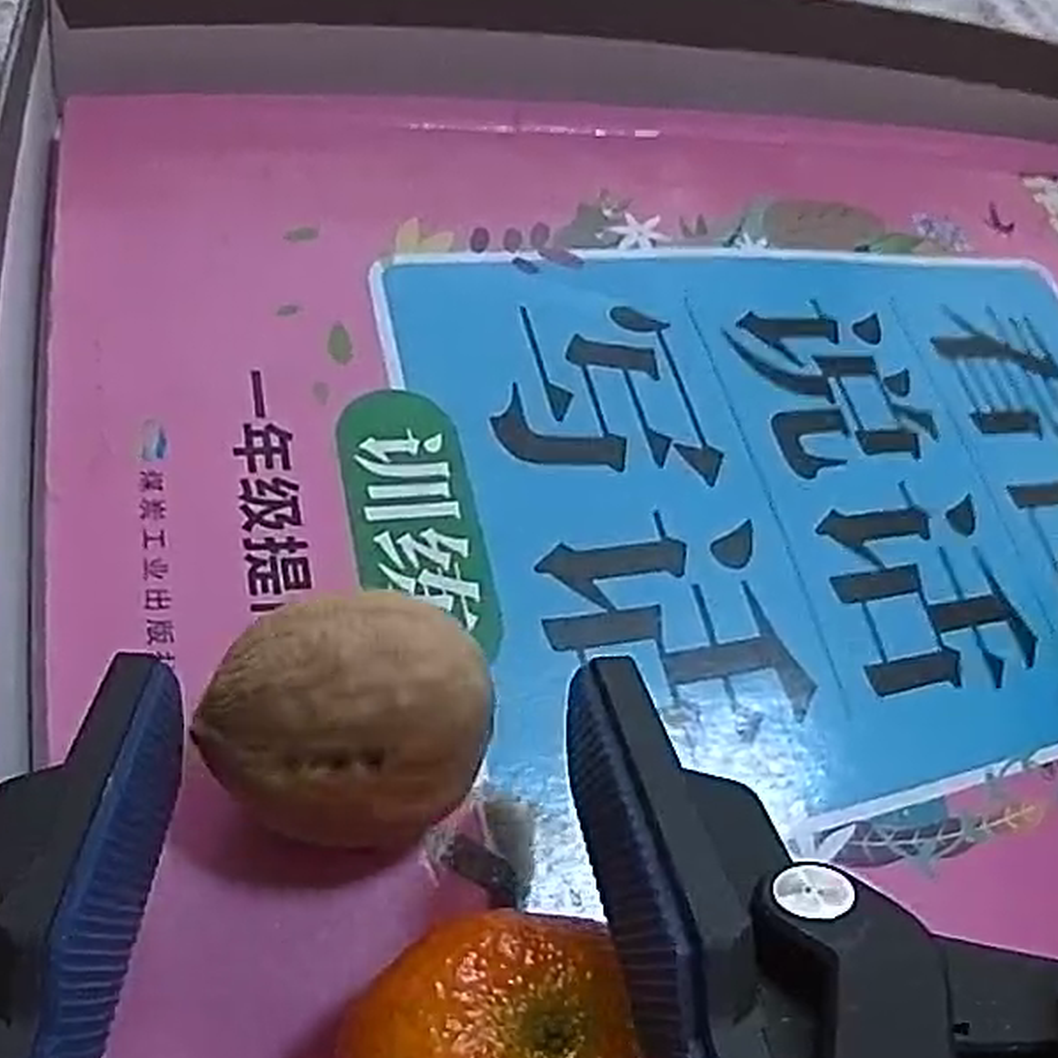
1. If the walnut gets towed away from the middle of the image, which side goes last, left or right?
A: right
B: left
A: right
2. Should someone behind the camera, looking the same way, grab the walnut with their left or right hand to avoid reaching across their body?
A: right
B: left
B: left
